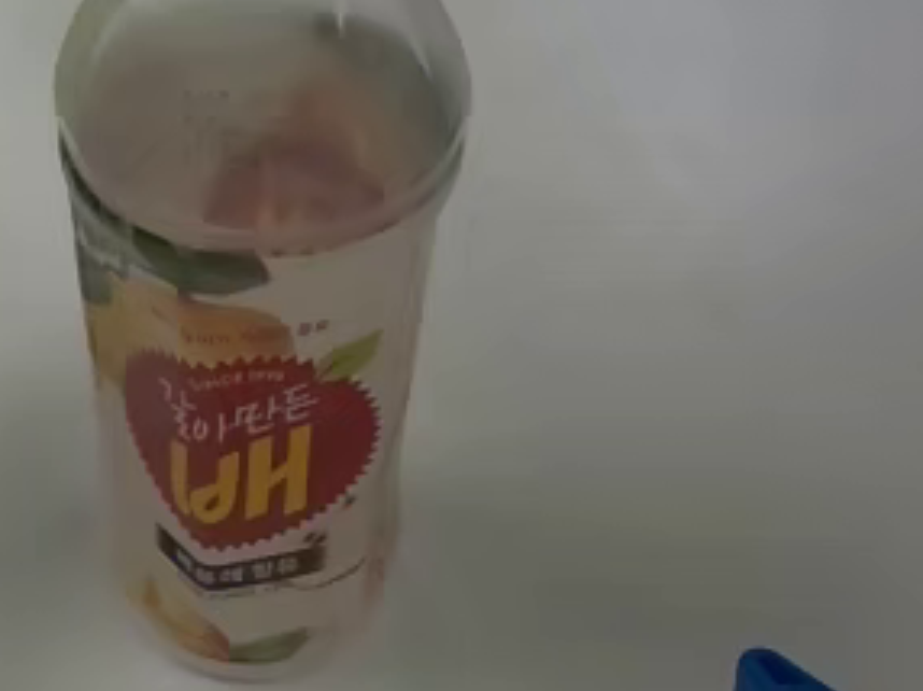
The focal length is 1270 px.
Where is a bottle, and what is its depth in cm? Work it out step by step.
Location: (263, 134)
Endpoints: (66, 163), (456, 163)
Span in pixels = 456 - 66 = 390 px
Physical span ≈ 6.1 cm
Distance = focal length · physical span / span in pixels = 1270 · 6.1 / 390 = 19.9 cm
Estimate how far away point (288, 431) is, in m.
0.23
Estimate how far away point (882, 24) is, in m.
0.48
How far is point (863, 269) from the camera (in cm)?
38.7
